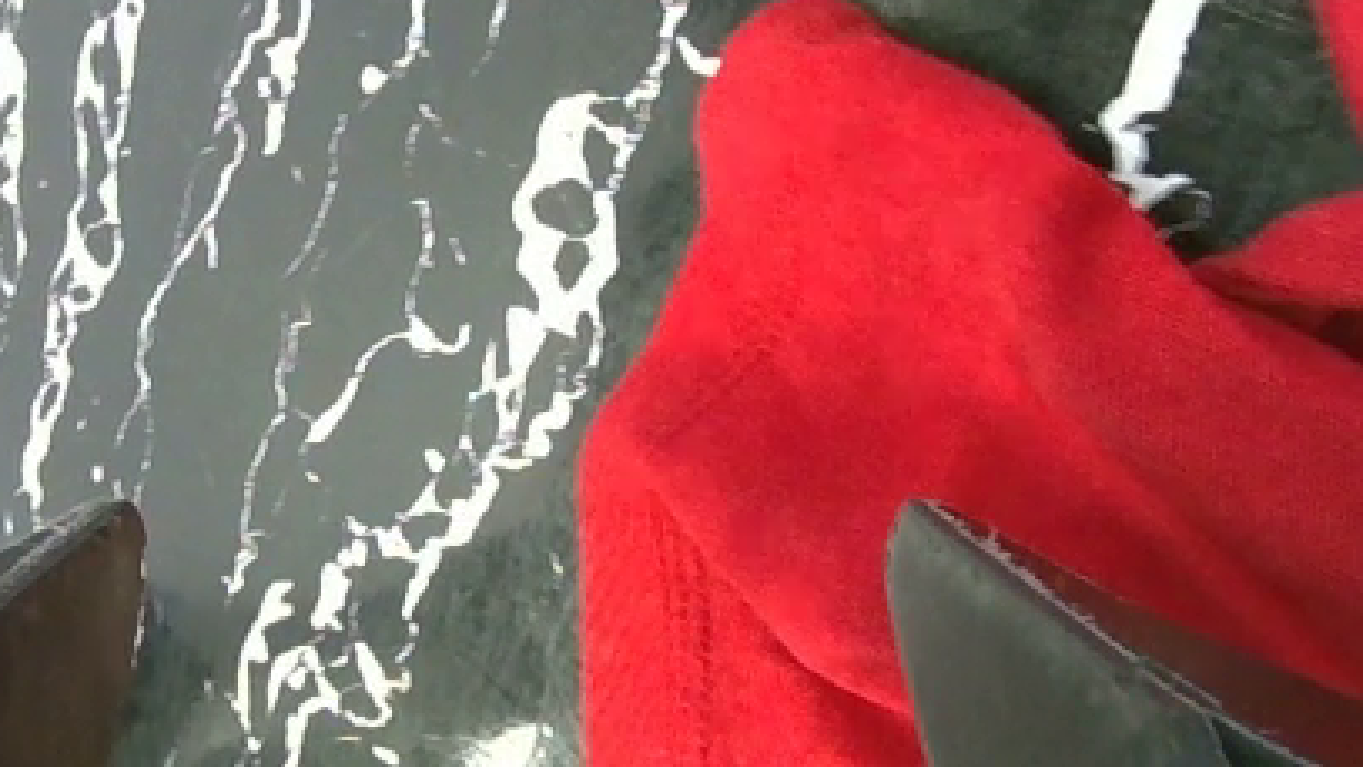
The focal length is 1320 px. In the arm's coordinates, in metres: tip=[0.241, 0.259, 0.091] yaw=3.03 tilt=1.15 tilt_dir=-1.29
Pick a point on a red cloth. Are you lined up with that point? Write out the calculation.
Red cloth: at (1304, 437)
Where the gripper would land if lowered vertically: (750, 534)
Error right in the picture ≈ 0.072 m
Error up in the picture ≈ 0.009 m
Picture right, in the arm's axes = (cos(yaw), sin(yaw)) = (cos(3.03), sin(3.03)) = (-0.994, 0.111)
Picture up, in the arm's axes = (-sin(yaw), cos(yaw)) = (-0.111, -0.994)
Move = error right × picture right + error up × picture up = 0.072 × (-0.994, 0.111) + 0.009 × (-0.111, -0.994) = (-0.073, -0.001) m
Target = tip + move = (0.241, 0.259) + (-0.073, -0.001) = (0.168, 0.258) m
Distance to move = √((-0.073)² + (-0.001)²) = 0.073 m
Lined up (within 0.02 m)? 0.073 ≥ 0.02, so no
